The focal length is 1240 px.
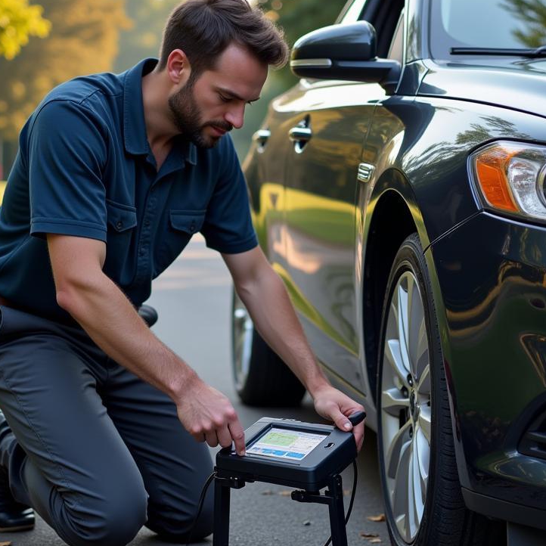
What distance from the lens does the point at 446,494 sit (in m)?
2.93

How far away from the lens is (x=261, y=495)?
4.32 metres

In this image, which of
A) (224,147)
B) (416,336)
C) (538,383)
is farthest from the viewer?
(224,147)

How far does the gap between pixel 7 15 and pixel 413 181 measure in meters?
14.7

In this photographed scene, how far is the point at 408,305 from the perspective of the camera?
3.25m

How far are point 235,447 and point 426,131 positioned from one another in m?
0.92

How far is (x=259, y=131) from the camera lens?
5326 millimetres

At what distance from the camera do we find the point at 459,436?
110 inches

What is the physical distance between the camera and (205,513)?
374 cm

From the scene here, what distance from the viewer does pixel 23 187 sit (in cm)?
358

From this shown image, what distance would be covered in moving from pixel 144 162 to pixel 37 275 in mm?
449

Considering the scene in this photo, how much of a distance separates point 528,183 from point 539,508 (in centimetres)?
69

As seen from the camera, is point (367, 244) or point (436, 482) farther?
point (367, 244)

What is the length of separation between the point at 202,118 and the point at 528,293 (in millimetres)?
1210

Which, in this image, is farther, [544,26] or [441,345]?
[544,26]

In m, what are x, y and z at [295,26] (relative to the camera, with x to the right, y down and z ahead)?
(0.41, -4.51, 22.75)

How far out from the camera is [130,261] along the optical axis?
11.9 ft

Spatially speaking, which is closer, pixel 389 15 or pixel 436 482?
pixel 436 482

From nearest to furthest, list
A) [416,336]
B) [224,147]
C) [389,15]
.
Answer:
[416,336], [224,147], [389,15]

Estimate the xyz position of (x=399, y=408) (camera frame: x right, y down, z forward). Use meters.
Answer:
(0.34, 0.37, 3.37)

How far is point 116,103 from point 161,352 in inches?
30.8

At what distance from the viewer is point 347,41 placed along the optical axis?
366 centimetres

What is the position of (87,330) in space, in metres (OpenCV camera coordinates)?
(-0.49, 0.15, 3.27)
